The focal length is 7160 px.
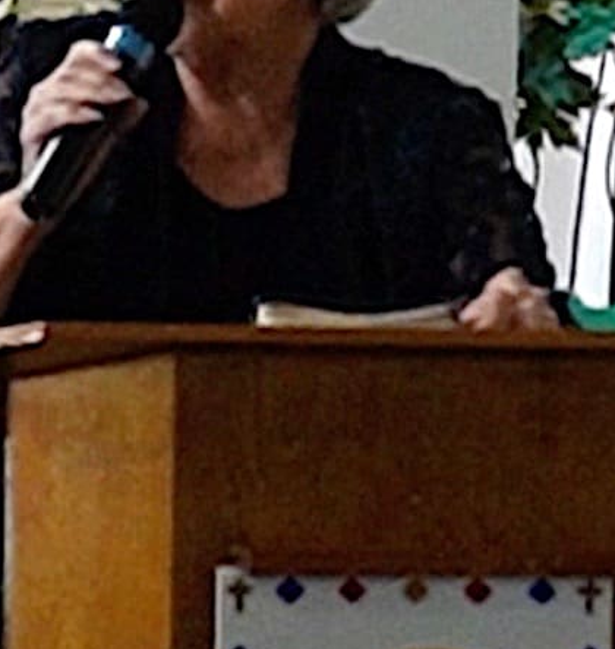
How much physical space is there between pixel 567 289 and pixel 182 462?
50.6 inches

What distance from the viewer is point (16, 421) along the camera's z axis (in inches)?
138

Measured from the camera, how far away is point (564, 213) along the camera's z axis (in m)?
4.94

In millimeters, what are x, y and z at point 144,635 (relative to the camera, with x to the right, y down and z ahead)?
(-74, 140, 3238)

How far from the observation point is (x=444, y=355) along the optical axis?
3203mm

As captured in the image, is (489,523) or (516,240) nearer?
(489,523)

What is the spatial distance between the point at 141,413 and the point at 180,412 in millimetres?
64

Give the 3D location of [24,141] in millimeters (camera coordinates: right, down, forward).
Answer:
(-155, -100, 3917)

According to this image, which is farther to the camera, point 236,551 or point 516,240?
point 516,240

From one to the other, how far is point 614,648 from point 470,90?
3.56 feet

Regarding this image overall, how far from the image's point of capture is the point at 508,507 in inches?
127

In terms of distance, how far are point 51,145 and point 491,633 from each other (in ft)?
2.49

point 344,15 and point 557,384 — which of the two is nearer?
point 557,384

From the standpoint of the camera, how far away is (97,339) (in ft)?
10.5

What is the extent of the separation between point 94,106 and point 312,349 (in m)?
0.73

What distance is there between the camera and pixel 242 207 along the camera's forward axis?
4002 millimetres

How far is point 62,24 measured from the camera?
4.00 metres

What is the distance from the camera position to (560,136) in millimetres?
4574

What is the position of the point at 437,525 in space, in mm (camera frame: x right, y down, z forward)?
(58, 90, 3212)

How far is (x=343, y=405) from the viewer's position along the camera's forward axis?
321 centimetres

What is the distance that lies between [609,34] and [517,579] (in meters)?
1.47
